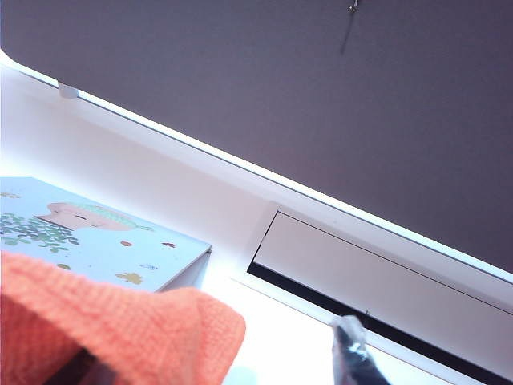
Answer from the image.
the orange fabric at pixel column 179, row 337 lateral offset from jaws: 0.014 m to the left
